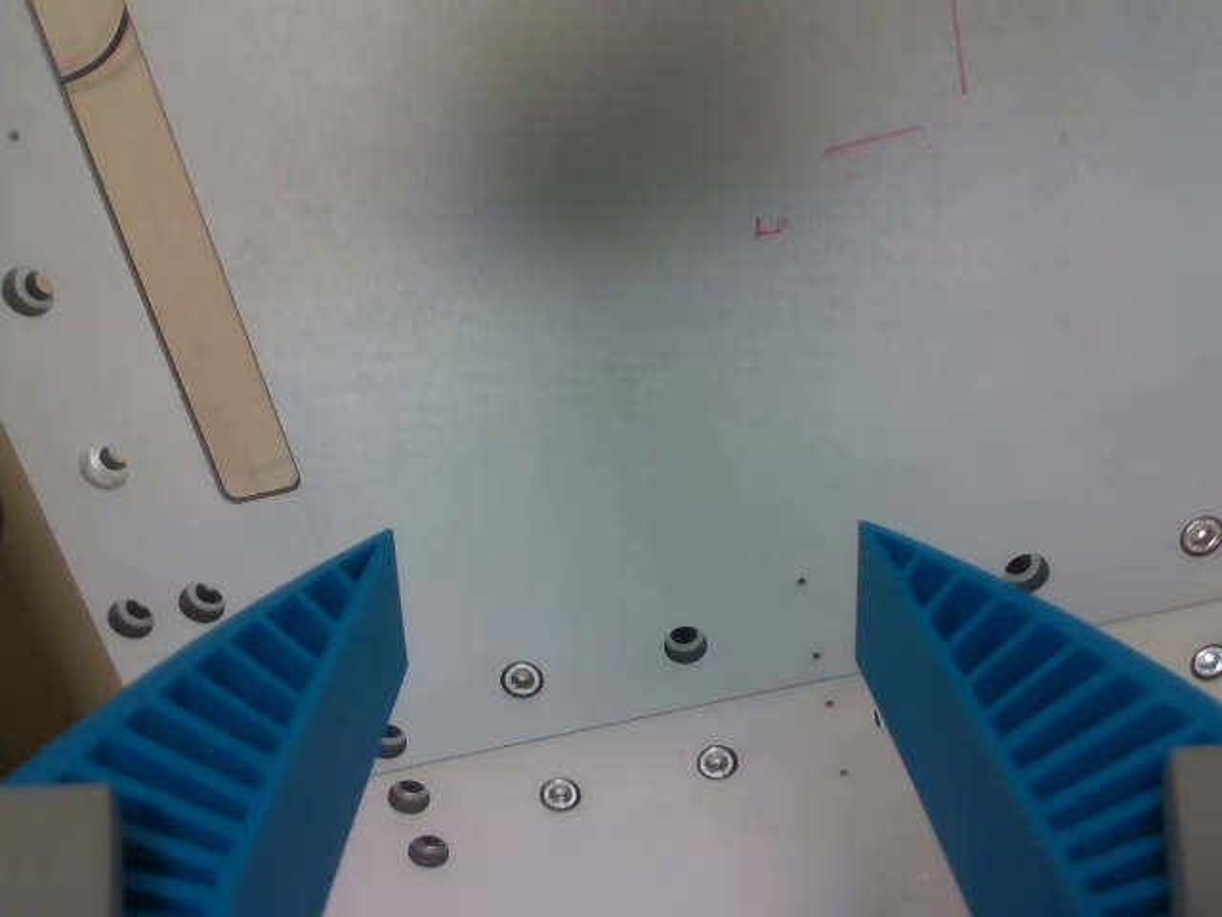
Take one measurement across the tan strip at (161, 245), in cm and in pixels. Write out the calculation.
Actual size ≈ 3.5 cm
Edges: (128, 258), (207, 228)
Size in the image = √((207 − 128)² + (258 − 228)²) = 85 px
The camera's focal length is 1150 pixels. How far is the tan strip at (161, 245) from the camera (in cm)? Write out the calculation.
Distance = focal length × actual size / size in the image = 1150 × 3.5 / 85 = 47.4 cm
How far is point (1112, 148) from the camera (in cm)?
45.7
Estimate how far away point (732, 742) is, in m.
0.591
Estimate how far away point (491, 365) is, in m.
0.494
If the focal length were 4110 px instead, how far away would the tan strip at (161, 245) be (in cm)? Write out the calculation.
Distance = focal length × actual size / size in the image = 4110 × 3.5 / 85 = 169.2 cm
